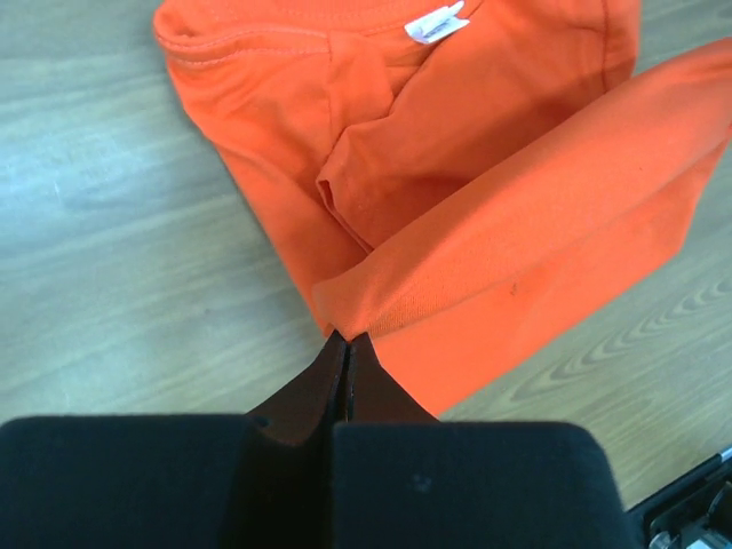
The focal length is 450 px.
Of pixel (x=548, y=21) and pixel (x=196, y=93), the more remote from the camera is pixel (x=548, y=21).
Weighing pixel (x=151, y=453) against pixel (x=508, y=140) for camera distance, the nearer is pixel (x=151, y=453).
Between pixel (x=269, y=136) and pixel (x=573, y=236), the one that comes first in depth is pixel (x=573, y=236).
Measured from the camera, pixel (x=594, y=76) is 262mm away.
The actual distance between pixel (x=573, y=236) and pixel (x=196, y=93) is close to 165mm.
